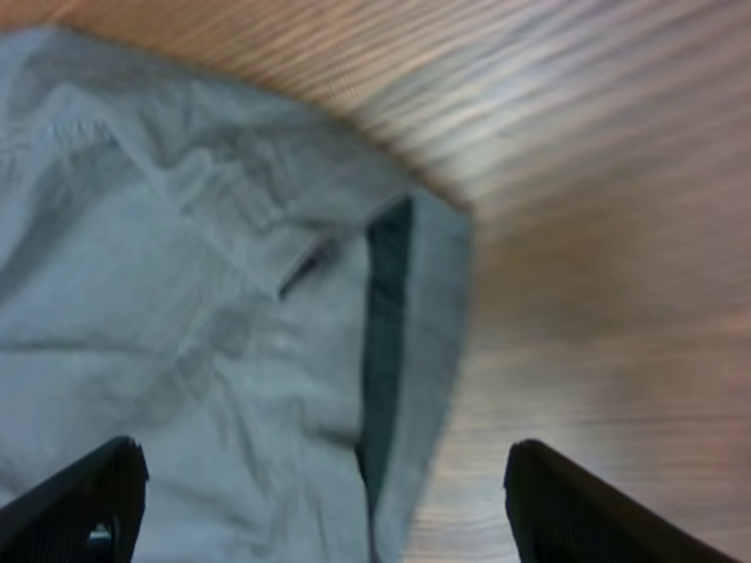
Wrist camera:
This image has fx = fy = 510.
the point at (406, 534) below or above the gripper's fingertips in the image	below
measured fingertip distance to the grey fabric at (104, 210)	21.8 centimeters
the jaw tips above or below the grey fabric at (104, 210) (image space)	below
